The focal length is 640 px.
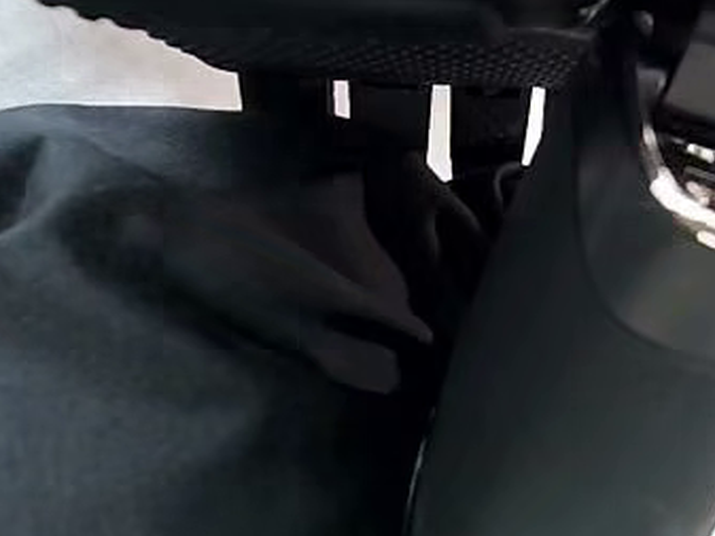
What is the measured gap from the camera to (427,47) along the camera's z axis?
0.07m

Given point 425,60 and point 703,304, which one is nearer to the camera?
point 703,304

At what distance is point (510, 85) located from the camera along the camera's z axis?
8.0cm

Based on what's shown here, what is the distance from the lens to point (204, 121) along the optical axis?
10.1cm

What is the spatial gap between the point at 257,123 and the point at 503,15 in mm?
53

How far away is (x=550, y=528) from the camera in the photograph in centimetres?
7.6

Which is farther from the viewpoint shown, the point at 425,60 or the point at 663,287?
the point at 425,60

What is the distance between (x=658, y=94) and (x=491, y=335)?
3.2cm

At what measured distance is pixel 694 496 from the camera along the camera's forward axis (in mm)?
68

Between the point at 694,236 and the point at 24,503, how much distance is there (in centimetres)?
8.5

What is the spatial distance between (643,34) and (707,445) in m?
0.04

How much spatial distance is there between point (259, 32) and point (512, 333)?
0.143 ft

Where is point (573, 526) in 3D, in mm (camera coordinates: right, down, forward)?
(25, 30, 75)

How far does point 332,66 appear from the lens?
79mm

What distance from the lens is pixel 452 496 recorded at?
0.08 metres

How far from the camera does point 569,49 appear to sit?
0.07 m

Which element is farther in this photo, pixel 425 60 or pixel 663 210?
pixel 425 60

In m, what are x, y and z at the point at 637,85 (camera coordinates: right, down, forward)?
(0.026, -0.017, 0.055)

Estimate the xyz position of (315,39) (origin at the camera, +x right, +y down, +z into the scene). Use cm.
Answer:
(-0.5, -2.5, 7.1)

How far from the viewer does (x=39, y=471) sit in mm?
90
